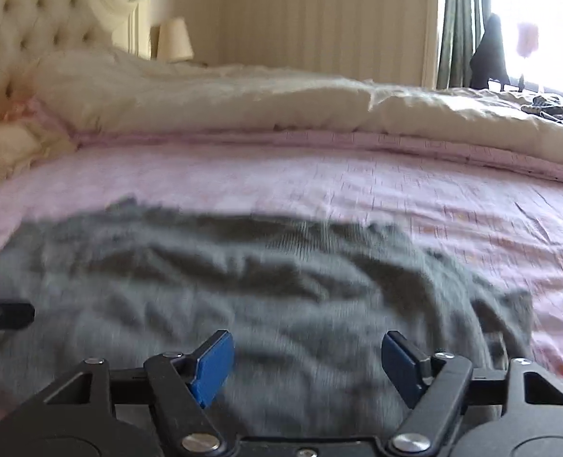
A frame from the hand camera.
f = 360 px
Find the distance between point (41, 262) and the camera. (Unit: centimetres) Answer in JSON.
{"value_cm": 24.4}

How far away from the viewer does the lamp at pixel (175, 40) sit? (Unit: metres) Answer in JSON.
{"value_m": 1.622}

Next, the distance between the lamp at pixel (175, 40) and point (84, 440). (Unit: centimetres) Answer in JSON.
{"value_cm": 194.5}

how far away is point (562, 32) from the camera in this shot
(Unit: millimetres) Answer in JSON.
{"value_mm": 1435}

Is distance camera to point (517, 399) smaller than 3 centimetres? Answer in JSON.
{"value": false}

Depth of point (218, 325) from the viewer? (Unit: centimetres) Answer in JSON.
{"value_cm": 19.0}

